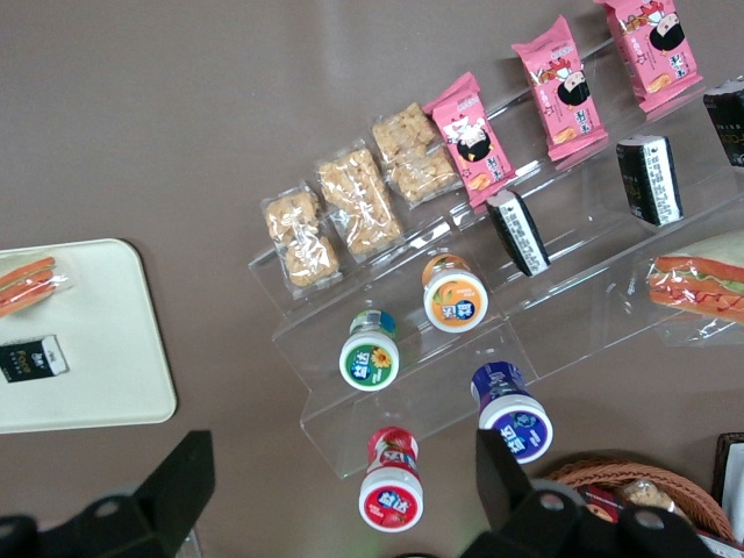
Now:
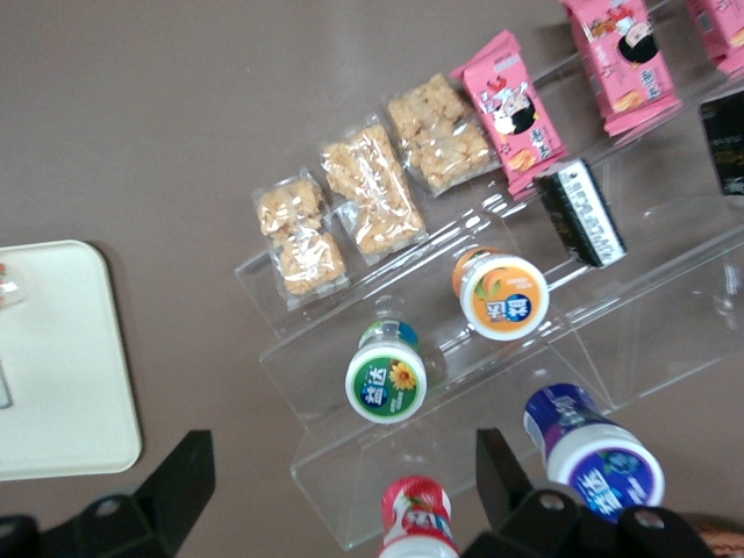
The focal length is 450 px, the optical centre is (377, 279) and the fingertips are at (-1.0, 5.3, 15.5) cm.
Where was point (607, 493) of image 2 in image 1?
[515, 439]
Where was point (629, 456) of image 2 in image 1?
[530, 416]
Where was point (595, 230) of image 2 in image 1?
[526, 249]
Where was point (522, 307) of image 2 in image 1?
[468, 309]
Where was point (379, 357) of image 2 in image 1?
[364, 344]
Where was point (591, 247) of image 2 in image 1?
[523, 261]
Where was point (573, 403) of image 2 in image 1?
[503, 378]
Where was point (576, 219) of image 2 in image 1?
[512, 241]
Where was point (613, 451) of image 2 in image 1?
[519, 413]
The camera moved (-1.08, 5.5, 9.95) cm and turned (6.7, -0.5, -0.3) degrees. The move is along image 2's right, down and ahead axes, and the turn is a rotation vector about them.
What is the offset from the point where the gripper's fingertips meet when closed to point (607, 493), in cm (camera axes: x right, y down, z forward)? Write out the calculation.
In image 1: (515, 439)
Lens distortion: small
Corrected for the turn = (515, 439) rotated by (-6.7, 0.5, 0.3) degrees = (525, 502)
Parallax in x = 525 - 607 = -82 px
Pixels from centre = 525 - 377 = 148 px
Depth = (focal length × move right - pixels from centre × move ahead) / parallax = (450 × (-1.08) - 148 × 9.95) / (-82) = (-486 - 1472.6) / (-82) = -1958.6 / (-82) = 23.9 cm
Right of the camera ≈ 12.4 cm
Down from the camera ≈ 11.5 cm
From the fingertips = (right, down, depth) - fingertips = (12.4, 11.5, 23.9) - (-1.0, 5.3, 15.5) = (13.4, 6.2, 8.4) cm
Between the fingers? no
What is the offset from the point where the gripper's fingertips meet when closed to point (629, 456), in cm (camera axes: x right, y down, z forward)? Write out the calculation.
In image 1: (530, 416)
Lens distortion: small
Corrected for the turn = (530, 416) rotated by (-6.7, 0.5, 0.3) degrees = (540, 477)
Parallax in x = 540 - 629 = -89 px
Pixels from centre = 540 - 377 = 163 px
Depth = (focal length × move right - pixels from centre × move ahead) / parallax = (450 × (-1.08) - 163 × 9.95) / (-89) = (-486 - 1621.85) / (-89) = -2107.85 / (-89) = 23.7 cm
Right of the camera ≈ 13.5 cm
Down from the camera ≈ 9.4 cm
From the fingertips = (right, down, depth) - fingertips = (13.5, 9.4, 23.7) - (-1.0, 5.3, 15.5) = (14.5, 4.1, 8.2) cm
Between the fingers? no
